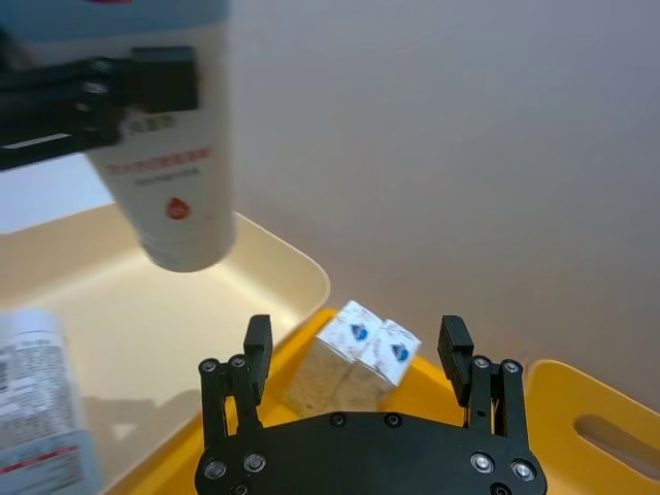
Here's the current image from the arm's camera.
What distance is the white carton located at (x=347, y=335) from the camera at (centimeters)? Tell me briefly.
The depth of the white carton located at (x=347, y=335) is 32.7 centimeters.
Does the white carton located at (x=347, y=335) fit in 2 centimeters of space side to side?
no
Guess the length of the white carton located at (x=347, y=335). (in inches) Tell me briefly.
Along its longest axis, the white carton located at (x=347, y=335) measures 4.5 inches.
